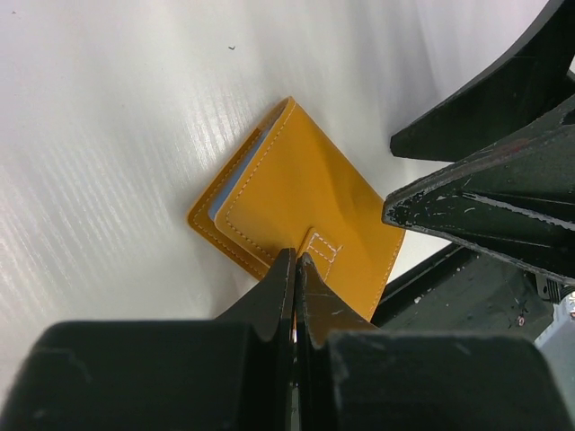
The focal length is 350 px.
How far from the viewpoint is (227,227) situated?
0.457ft

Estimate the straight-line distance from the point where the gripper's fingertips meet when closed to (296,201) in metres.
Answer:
0.03

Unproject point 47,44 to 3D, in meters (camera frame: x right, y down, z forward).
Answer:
(-0.091, -0.064, 0.129)

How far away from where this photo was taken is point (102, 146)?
14.1 cm

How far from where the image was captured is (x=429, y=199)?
147mm

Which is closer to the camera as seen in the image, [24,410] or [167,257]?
[24,410]

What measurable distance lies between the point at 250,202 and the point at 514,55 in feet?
0.48

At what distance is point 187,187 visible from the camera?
0.16 meters

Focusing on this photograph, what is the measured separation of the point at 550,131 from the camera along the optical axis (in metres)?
0.11

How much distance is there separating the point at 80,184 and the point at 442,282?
9.18 inches

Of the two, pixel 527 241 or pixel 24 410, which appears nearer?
pixel 24 410

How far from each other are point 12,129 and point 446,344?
156 millimetres

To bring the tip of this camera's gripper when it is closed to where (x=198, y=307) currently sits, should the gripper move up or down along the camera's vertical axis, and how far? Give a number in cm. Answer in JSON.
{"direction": "down", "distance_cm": 2.5}

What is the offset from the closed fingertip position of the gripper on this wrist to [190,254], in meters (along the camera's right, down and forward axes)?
(-0.048, -0.001, 0.014)

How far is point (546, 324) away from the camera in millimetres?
326

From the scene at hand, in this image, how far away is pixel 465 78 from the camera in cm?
24.4

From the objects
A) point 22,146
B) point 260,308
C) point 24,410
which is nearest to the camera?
point 24,410

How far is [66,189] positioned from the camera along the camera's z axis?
13.6 centimetres

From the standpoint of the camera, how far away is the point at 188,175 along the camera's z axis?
15.9 cm

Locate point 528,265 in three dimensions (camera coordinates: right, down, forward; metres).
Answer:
(0.095, 0.020, 0.139)

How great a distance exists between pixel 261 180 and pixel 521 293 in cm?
27.1

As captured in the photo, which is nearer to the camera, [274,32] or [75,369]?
[75,369]

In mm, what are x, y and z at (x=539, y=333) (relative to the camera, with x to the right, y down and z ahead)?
(229, 109, 321)

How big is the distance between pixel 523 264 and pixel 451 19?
17.6cm

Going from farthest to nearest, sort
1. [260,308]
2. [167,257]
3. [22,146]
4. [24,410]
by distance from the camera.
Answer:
[167,257], [22,146], [260,308], [24,410]

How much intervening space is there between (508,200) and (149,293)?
0.506ft

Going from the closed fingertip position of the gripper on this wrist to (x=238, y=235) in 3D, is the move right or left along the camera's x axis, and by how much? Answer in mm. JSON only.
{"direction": "left", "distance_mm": 23}
